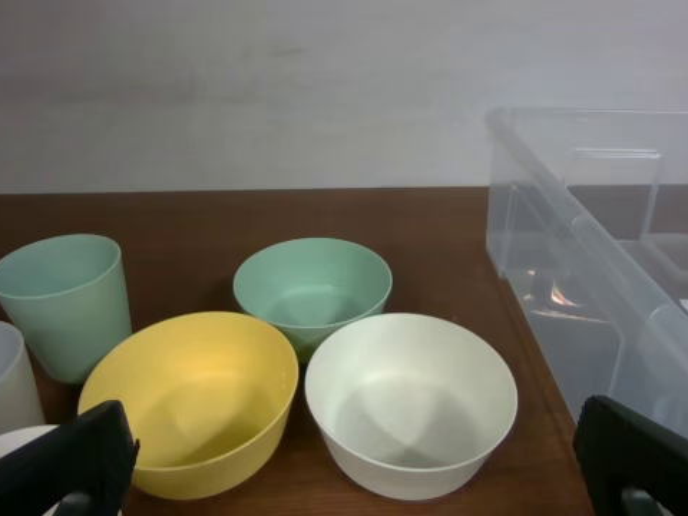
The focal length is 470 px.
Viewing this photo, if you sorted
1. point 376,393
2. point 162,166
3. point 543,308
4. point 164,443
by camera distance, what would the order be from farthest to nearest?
point 162,166 → point 543,308 → point 376,393 → point 164,443

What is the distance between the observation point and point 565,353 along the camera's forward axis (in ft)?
1.00

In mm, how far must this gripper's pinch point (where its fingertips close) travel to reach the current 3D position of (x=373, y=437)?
209

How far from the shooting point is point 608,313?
22.9cm

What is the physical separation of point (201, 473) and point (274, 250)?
0.20 meters

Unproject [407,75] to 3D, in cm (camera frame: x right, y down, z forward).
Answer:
(7.7, -21.8, 55.4)

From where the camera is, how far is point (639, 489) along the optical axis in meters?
0.07

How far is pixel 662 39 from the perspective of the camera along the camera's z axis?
1.766 feet

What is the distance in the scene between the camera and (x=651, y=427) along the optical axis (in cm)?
7.5

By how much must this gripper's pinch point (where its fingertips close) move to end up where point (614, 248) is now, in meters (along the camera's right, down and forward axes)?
(0.127, -0.038, 0.121)

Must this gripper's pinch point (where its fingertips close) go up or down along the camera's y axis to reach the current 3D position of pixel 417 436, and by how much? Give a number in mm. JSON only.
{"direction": "down", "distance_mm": 78}

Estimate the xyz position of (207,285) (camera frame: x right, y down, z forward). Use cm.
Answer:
(-12.6, 2.6, 43.4)

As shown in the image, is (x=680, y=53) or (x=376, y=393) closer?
(x=376, y=393)

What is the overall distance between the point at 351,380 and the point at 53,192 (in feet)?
1.71

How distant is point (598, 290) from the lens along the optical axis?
0.760ft

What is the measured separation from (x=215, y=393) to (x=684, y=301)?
1.329ft

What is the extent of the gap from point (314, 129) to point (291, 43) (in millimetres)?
102

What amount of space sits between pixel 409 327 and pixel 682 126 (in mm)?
343

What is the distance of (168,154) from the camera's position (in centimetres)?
59.7

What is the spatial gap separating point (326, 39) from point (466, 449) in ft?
1.50

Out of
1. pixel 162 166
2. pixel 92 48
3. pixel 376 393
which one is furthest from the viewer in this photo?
pixel 162 166

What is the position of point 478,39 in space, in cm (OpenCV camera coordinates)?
(15.6, -25.4, 53.5)

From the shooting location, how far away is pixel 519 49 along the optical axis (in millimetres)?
540

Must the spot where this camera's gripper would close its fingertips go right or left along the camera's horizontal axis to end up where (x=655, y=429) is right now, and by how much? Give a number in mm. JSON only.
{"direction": "right", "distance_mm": 49}

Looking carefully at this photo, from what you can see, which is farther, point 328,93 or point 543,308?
point 328,93

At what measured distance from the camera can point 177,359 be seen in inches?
12.48

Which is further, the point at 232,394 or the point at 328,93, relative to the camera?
the point at 328,93
